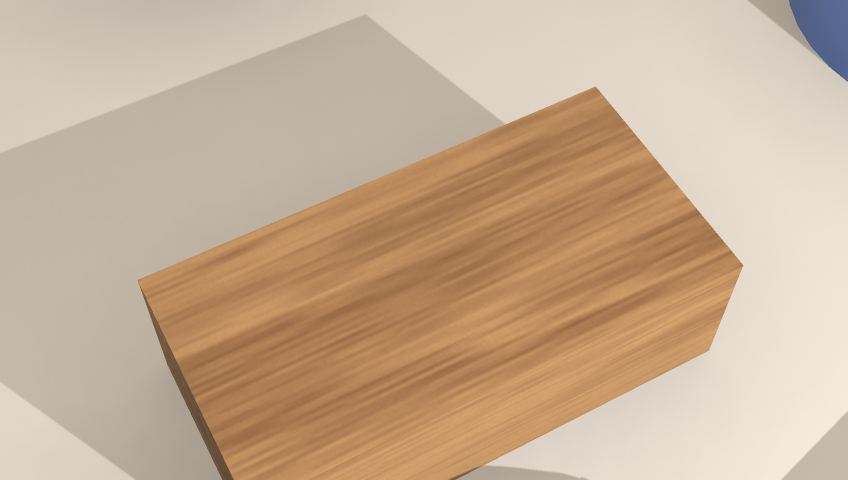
What distance separates the block at <445, 306> from the camera, in meters?
Answer: The depth is 0.226m.
Say how far the block at <445, 306> is from the point at <359, 176>. Answer in meters.
Answer: Estimated: 0.068m.
Is the point at <390, 259> nearer than 0.31m to the camera or not?
Answer: Yes.
Depth check: is the point at <410, 157> in front of the point at <429, 383> from the camera's point of view?
Answer: No.
Is the point at <359, 176> more distant from the camera than 0.17m?
Answer: Yes.
what is distance of the point at <547, 326> to the camera
Answer in meters.
Answer: The camera is 0.223m from the point at <547, 326>.
